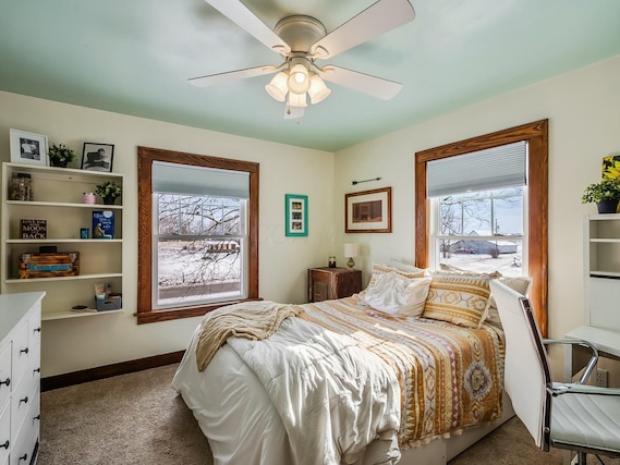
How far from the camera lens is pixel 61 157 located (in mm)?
2561

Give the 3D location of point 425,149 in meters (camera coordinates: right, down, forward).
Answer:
(1.22, -0.88, 3.23)

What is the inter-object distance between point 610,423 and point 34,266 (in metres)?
3.85

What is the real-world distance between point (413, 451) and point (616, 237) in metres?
1.93

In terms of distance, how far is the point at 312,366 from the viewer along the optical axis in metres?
1.47

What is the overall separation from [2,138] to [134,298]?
5.79ft

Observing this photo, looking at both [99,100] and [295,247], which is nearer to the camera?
[99,100]

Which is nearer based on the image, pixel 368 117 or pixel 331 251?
pixel 368 117

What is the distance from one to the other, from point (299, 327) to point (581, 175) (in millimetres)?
2295

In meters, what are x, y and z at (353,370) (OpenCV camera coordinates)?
(0.21, 0.68, 1.50)

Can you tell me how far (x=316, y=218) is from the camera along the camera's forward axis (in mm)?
4293

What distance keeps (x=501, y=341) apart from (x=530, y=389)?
2.66 ft

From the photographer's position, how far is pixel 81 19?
1622 millimetres

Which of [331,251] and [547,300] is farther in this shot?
[331,251]

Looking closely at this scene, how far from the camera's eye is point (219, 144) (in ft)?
11.5

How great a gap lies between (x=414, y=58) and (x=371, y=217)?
6.69 ft

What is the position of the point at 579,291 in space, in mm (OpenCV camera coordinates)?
(1952, 427, 2246)

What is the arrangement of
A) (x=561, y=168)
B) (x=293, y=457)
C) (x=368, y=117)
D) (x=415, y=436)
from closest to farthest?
(x=293, y=457), (x=415, y=436), (x=561, y=168), (x=368, y=117)

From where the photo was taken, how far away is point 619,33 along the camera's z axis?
5.96 feet

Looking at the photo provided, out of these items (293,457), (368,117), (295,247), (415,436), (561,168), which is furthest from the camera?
(295,247)

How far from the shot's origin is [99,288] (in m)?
2.79

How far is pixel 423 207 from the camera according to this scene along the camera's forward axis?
3.24m

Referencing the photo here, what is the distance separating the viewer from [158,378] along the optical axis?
283cm
